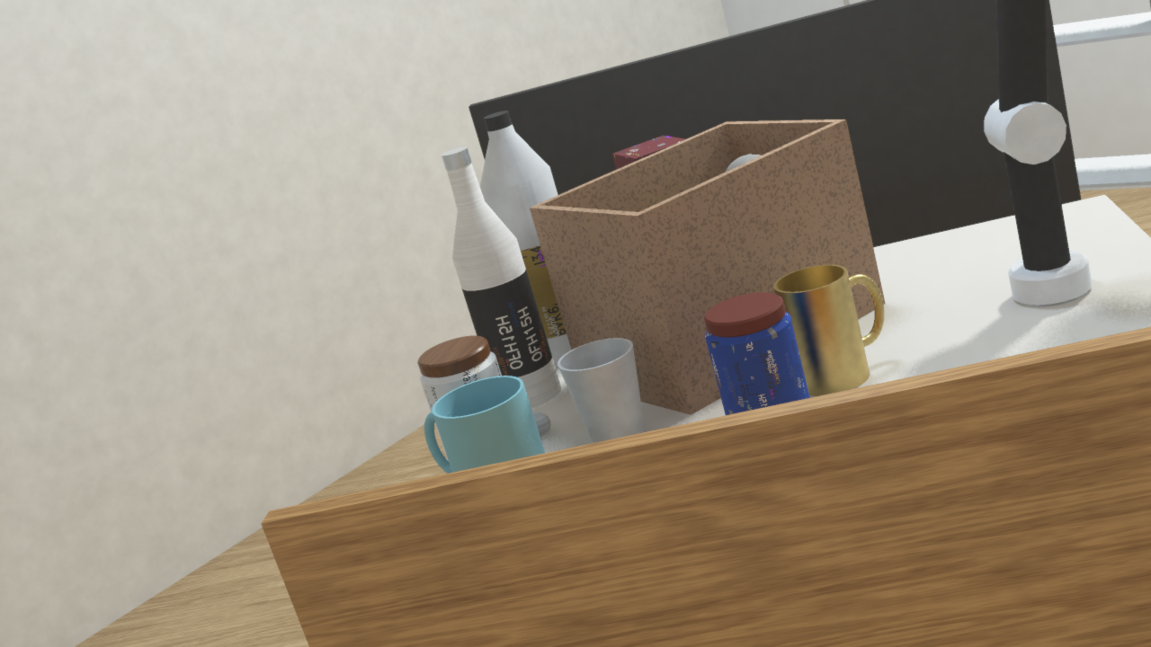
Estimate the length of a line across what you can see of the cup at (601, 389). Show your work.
Actual size ≈ 6.7 cm
Edge pixels: (572, 396), (637, 382)
Size in the image = √((637 - 572)² + (396 - 382)²) = 66 px
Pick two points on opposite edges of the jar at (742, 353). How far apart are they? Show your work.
Actual size ≈ 8.0 cm
Edge pixels: (711, 361), (795, 341)
Size in the image = √((795 - 711)² + (361 - 341)²) = 86 px
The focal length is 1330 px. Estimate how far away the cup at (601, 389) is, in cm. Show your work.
Depth = focal length · actual size / size in the image = 1330 · 6.7 / 66 = 135.0 cm
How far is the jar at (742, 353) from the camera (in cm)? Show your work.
Depth = focal length · actual size / size in the image = 1330 · 8.0 / 86 = 123.7 cm
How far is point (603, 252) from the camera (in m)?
1.385
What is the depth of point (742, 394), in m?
1.234
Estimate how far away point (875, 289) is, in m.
1.348
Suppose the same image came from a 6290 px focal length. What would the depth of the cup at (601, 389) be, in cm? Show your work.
Depth = focal length · actual size / size in the image = 6290 · 6.7 / 66 = 638.5 cm
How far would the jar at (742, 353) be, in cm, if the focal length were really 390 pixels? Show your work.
Depth = focal length · actual size / size in the image = 390 · 8.0 / 86 = 36.3 cm
